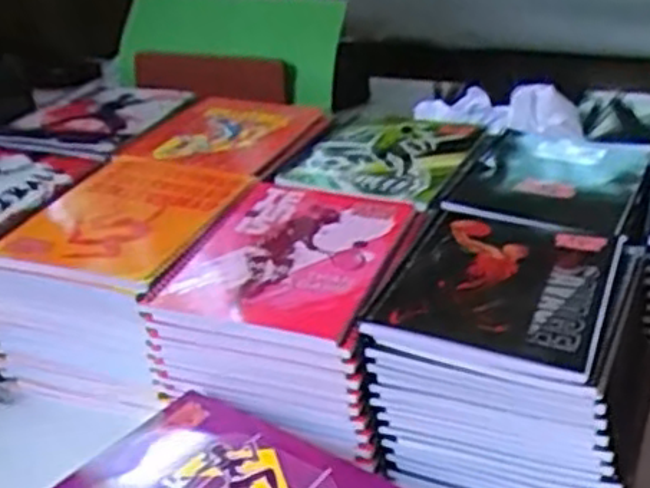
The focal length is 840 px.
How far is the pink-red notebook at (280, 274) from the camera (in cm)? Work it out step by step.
Opposite edges: (143, 308), (417, 211)
Real size ≈ 22.0 cm
Apparent size = √((417 - 143)² + (308 - 211)²) = 291 px
Depth = focal length × real size / apparent size = 840 × 22.0 / 291 = 63.5 cm
